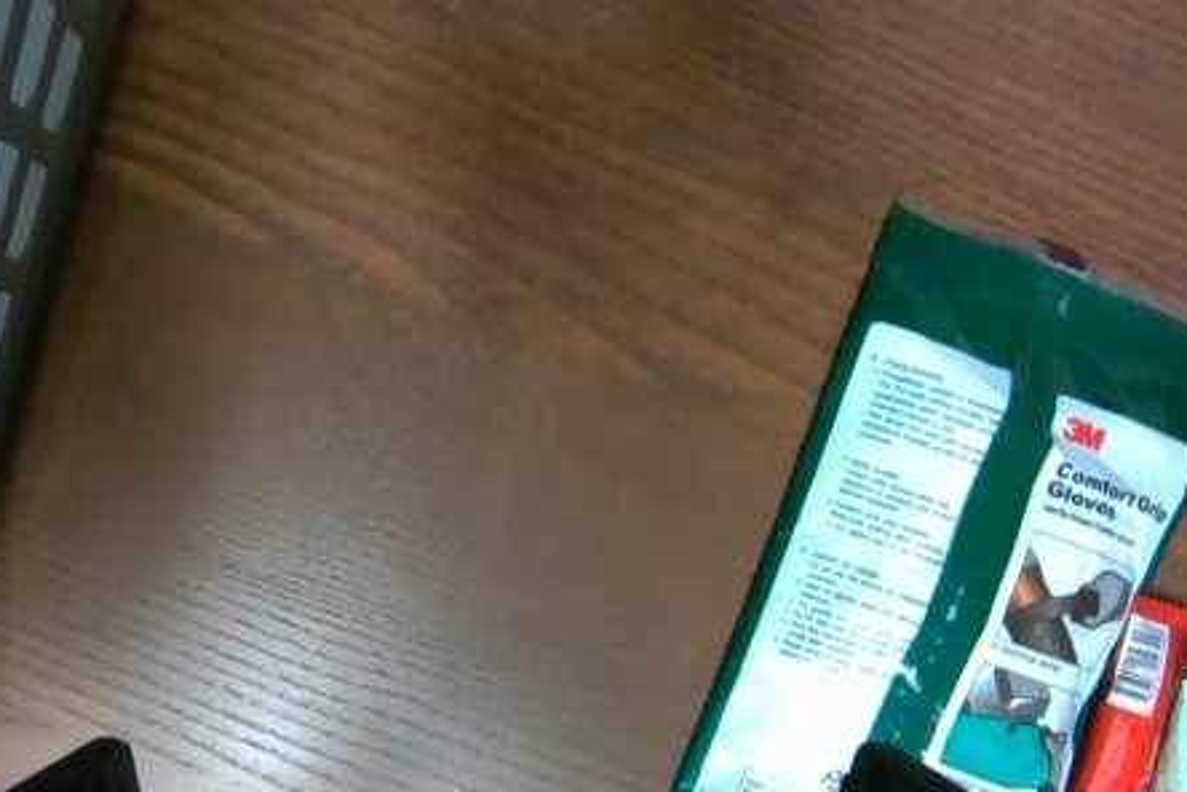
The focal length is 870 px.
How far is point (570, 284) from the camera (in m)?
0.292
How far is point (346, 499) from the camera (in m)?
0.296
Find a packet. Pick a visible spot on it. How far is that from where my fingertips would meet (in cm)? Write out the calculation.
Where the fingertips would meet: at (474, 790), depth ≈ 9.5 cm
Packet: at (1014, 429), depth ≈ 29.0 cm
Forward = object depth - fingertip depth = 29.0 - 9.5 = 19.5 cm
Right of the fingertips ≈ 18.0 cm
Down from the fingertips ≈ -5.2 cm
Total distance = √(forward² + right² + down²) = √(19.5² + 18.0² + (-5.2)²) = 27.0 cm
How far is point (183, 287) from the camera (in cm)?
28.8
